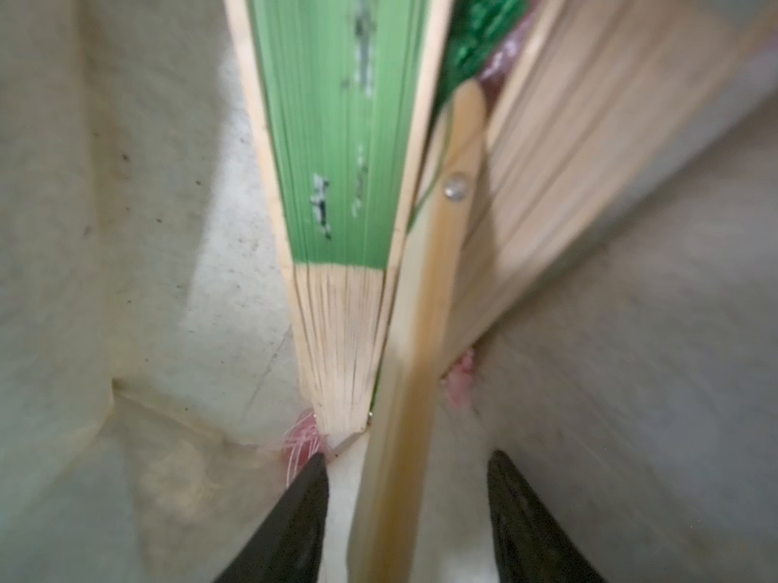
Laterally, the green-paper fan seen at (343, 166) lies away from the gripper tips by 11 mm left.
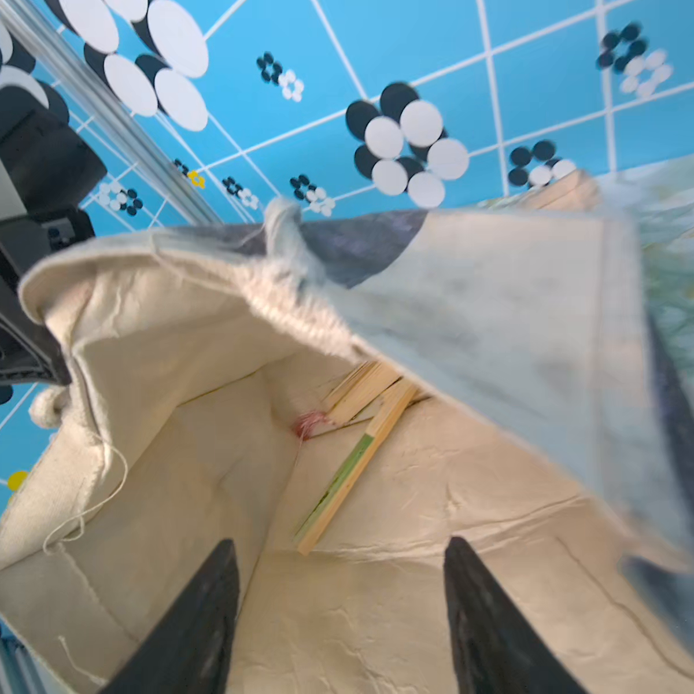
Laterally, the green-edged fan seen at (343, 480) lies away from the gripper tips by 15 mm right.
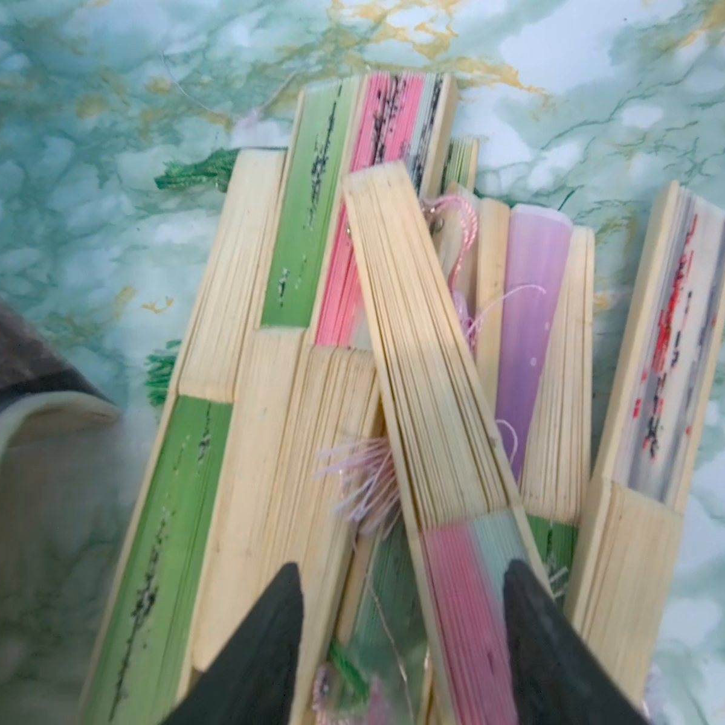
Laterally, the fans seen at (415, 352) lie away from the gripper tips by 8 mm right.
